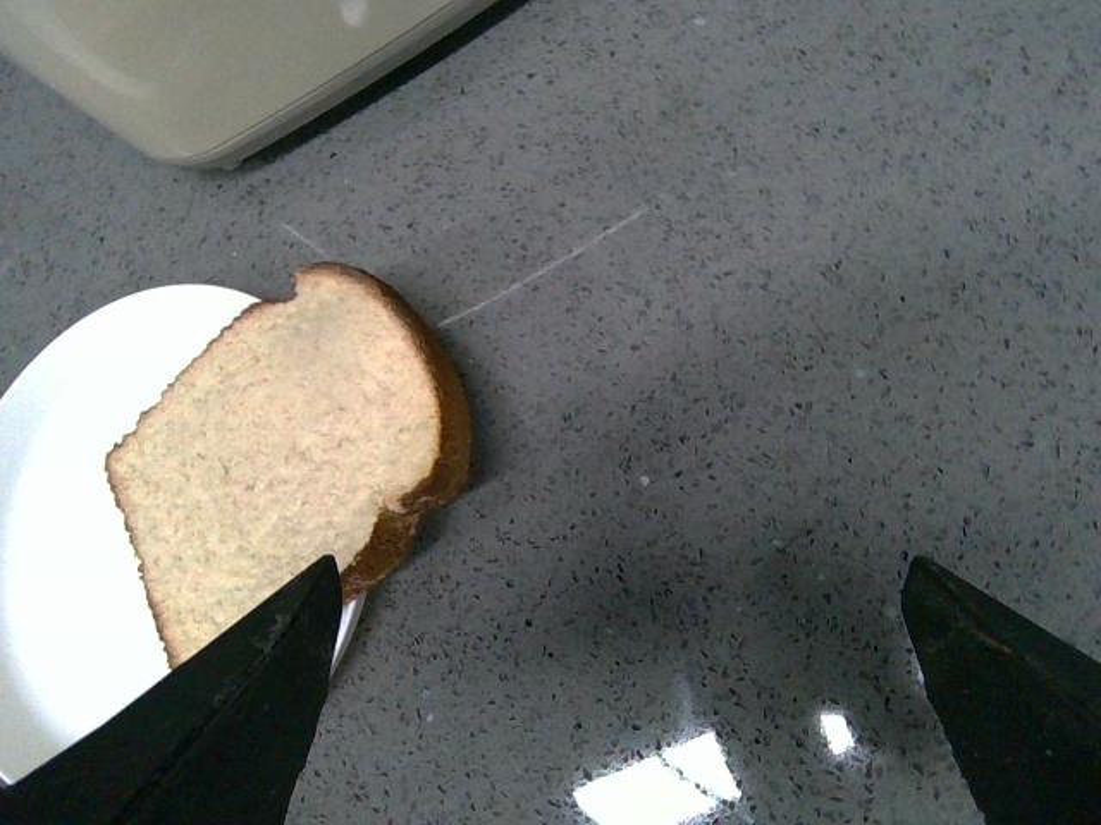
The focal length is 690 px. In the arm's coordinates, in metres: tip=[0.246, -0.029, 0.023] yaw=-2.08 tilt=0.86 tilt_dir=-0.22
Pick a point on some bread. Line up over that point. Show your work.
Bread: pixel (307, 439)
Spot straight below the gripper: (689, 599)
Offset right in the image ~ -0.109 m
Offset up in the image ~ 0.046 m
Image right, in the arm's axes = (cos(yaw), sin(yaw)) = (cos(-2.08), sin(-2.08)) = (-0.487, -0.873)
Image up, in the arm's axes = (-sin(yaw), cos(yaw)) = (0.873, -0.487)
Move = offset right * image right + offset up * image up = -0.109 * (-0.487, -0.873) + 0.046 * (0.873, -0.487) = (0.093, 0.073) m
Goal = tip + move = (0.246, -0.029) + (0.093, 0.073) = (0.339, 0.044) m
Length of the move = sqrt(0.093**2 + 0.073**2) = 0.118 m
Lined up before the move (within 0.02 m)? 0.118 >= 0.02, so no
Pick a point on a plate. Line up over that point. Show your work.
Plate: pixel (81, 652)
Spot straight below the gripper: (689, 599)
Offset right in the image ~ -0.214 m
Offset up in the image ~ -0.020 m
Image right, in the arm's axes = (cos(yaw), sin(yaw)) = (cos(-2.08), sin(-2.08)) = (-0.487, -0.873)
Image up, in the arm's axes = (-sin(yaw), cos(yaw)) = (0.873, -0.487)
Move = offset right * image right + offset up * image up = -0.214 * (-0.487, -0.873) + (-0.020) * (0.873, -0.487) = (0.087, 0.197) m
Goal = tip + move = (0.246, -0.029) + (0.087, 0.197) = (0.333, 0.168) m
Length of the move = sqrt(0.087**2 + 0.197**2) = 0.215 m
Lined up before the move (within 0.02 m)? 0.215 >= 0.02, so no
